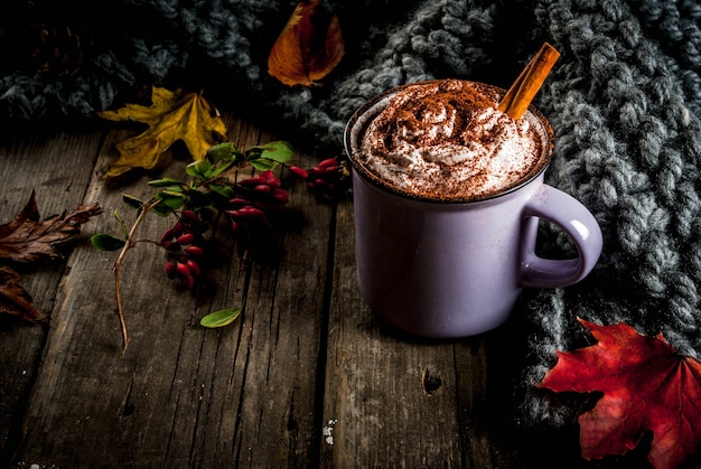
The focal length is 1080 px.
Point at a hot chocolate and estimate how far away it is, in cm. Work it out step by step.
Position in the image: (450, 142)
Edges: (356, 135), (549, 149)
Size in the image = √((549 - 356)² + (149 - 135)²) = 194 px
Actual size ≈ 7.5 cm
Distance from the camera = focal length · actual size / size in the image = 1080 · 7.5 / 194 = 41.8 cm
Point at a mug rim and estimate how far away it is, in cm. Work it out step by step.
Position in the image: (433, 197)
Edges: (344, 143), (550, 159)
Size in the image = √((550 - 344)² + (159 - 143)²) = 207 px
Actual size ≈ 7.9 cm
Distance from the camera = focal length · actual size / size in the image = 1080 · 7.9 / 207 = 41.2 cm
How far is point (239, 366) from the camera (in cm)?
45.6
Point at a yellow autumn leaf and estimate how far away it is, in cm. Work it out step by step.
Position in the image: (166, 129)
Edges: (117, 144), (217, 111)
Size in the image = √((217 - 117)² + (144 - 111)²) = 105 px
Actual size ≈ 5.5 cm
Distance from the camera = focal length · actual size / size in the image = 1080 · 5.5 / 105 = 56.6 cm
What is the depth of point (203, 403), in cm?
44.3
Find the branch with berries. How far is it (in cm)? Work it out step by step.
Position in the image: (218, 206)
Edges: (113, 269), (339, 159)
Size in the image = √((339 - 113)² + (269 - 159)²) = 251 px
Actual size ≈ 12.0 cm
Distance from the camera = focal length · actual size / size in the image = 1080 · 12.0 / 251 = 51.6 cm
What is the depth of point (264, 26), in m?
0.564
